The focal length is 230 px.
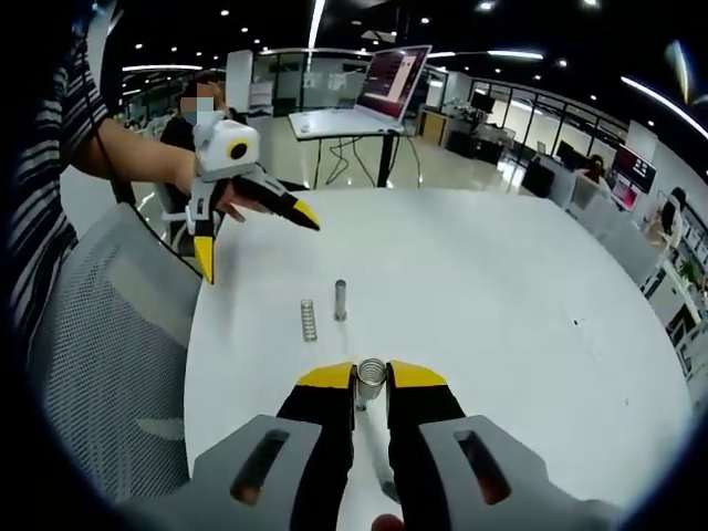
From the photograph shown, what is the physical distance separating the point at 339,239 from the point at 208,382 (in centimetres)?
29.8

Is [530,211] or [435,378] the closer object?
[435,378]

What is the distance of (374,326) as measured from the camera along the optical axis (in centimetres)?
27.2

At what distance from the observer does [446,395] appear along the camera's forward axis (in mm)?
72

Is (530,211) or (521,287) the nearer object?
(521,287)

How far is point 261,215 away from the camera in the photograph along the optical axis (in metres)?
0.439

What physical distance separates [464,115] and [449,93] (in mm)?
977

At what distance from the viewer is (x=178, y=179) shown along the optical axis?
0.225 m

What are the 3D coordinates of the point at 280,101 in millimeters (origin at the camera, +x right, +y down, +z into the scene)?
(-1994, -3888, 4401)

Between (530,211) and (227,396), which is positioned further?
(530,211)

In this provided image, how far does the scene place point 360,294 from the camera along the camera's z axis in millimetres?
309

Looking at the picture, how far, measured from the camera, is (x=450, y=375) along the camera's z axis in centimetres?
22.7

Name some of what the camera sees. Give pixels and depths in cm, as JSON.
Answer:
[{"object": "spring", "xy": [373, 377], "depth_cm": 11.7}]

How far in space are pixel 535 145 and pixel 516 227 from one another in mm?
5368

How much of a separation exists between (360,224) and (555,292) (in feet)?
1.379

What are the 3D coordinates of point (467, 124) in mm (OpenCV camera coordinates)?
(2268, -3013, 4093)

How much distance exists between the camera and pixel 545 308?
313 mm

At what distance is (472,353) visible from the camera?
9.83 inches
